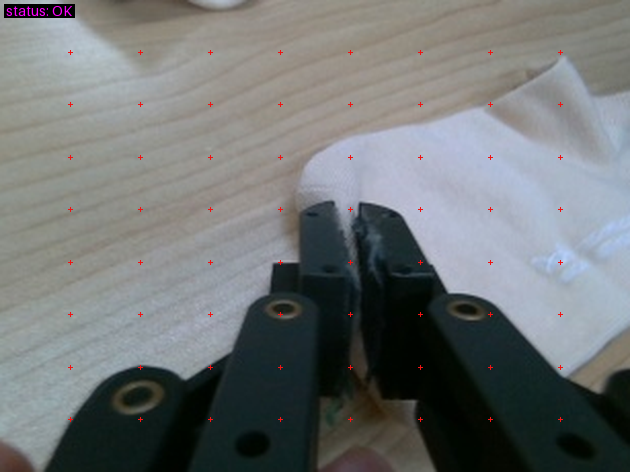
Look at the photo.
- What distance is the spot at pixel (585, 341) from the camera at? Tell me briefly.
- That's 107 millimeters.
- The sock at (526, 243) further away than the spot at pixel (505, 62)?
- No.
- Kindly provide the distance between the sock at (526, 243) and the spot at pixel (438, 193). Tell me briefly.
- They're about 27 millimeters apart.
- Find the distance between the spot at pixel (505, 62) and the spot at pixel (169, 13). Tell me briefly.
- Roughly 134 millimeters in a straight line.
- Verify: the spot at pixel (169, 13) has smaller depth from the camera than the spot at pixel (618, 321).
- No.
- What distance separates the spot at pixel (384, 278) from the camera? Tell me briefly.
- 80 millimeters or so.
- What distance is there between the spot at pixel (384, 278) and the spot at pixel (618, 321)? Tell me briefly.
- 74 millimeters or so.
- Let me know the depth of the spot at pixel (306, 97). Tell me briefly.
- Looks like 144 millimeters.
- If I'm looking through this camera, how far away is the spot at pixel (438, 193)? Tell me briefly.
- That's 124 millimeters.
